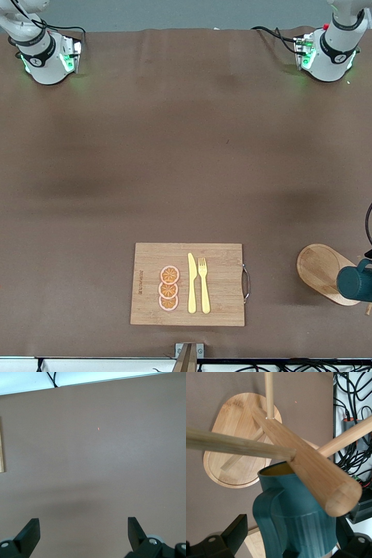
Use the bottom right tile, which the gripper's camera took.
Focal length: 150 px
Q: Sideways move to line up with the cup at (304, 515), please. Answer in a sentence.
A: The left/right displacement of the cup at (304, 515) relative to the tool tip is 13 millimeters right.
